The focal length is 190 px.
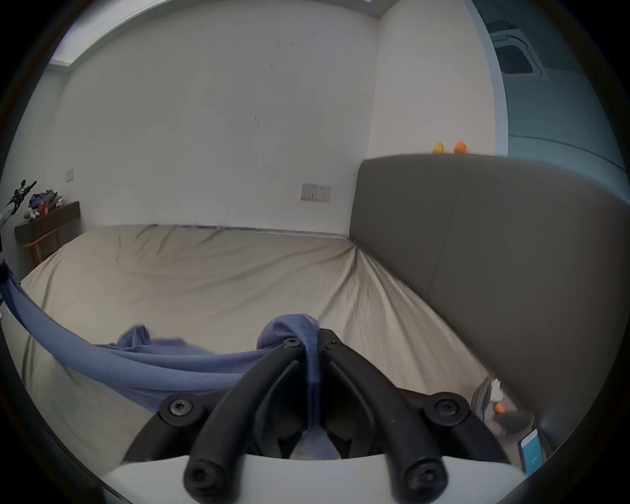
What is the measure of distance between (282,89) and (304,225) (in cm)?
84.5

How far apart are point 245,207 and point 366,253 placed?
723 mm

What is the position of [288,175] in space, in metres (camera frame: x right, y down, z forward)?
(-0.150, -0.436, 0.996)

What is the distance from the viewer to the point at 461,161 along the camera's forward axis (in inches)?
14.63

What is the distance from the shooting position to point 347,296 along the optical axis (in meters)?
0.55

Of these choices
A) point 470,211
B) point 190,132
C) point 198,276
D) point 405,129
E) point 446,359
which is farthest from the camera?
point 190,132

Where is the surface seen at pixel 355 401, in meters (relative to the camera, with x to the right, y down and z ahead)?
(0.015, 0.055, 0.053)

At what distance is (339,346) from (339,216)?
1.10 m

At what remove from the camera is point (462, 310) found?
0.37 metres

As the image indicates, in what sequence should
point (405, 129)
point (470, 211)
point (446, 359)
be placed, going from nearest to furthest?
point (446, 359)
point (470, 211)
point (405, 129)

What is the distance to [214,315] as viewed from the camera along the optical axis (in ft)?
1.29

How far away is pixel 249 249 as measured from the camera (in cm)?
78.9

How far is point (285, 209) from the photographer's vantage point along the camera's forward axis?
1069mm

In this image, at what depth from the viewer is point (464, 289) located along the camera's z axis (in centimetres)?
37.7

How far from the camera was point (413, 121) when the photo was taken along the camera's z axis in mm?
609

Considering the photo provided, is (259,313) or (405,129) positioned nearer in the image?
(259,313)

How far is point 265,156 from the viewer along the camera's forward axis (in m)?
0.93

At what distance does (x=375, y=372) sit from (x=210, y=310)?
0.45m

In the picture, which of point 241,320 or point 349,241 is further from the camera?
point 349,241

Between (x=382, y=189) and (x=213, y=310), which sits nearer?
(x=213, y=310)

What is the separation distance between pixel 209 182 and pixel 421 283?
44.83 inches

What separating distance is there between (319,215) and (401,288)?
2.229 feet

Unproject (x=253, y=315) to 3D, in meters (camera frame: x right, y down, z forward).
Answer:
(-0.149, 0.153, 0.418)
